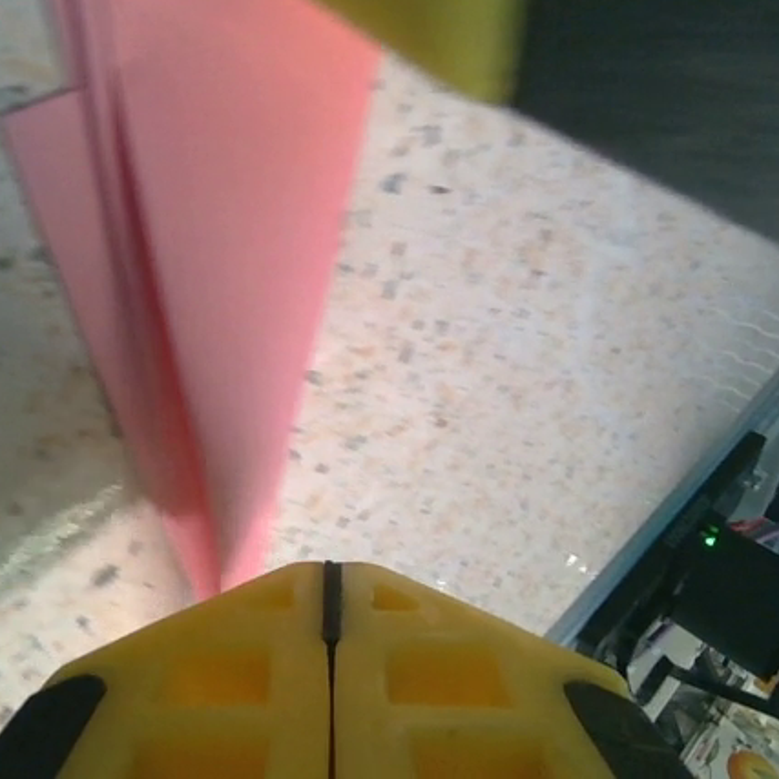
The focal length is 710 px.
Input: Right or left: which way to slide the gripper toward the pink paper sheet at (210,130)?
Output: Left
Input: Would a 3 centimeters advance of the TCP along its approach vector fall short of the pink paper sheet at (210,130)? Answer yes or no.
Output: No
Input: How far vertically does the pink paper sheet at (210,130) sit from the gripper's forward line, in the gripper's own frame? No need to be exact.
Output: 6 centimeters up
